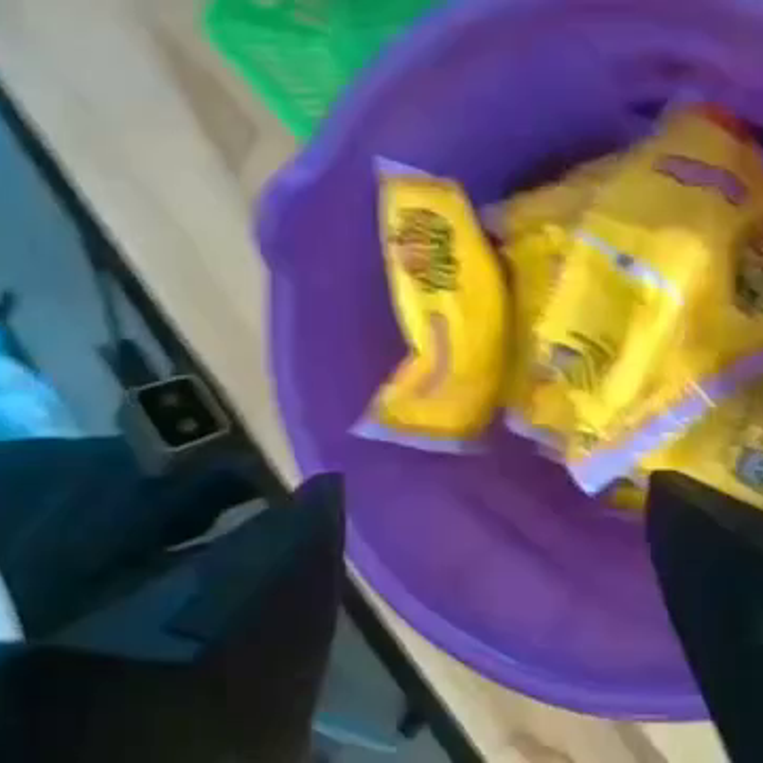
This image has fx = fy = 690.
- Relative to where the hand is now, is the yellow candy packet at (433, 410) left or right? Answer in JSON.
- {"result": "left"}
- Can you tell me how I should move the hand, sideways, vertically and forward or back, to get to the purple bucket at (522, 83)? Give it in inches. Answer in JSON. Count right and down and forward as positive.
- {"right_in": 0.3, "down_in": -2.6, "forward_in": 3.1}
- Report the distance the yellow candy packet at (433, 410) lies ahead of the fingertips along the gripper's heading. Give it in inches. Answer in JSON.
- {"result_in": 3.1}
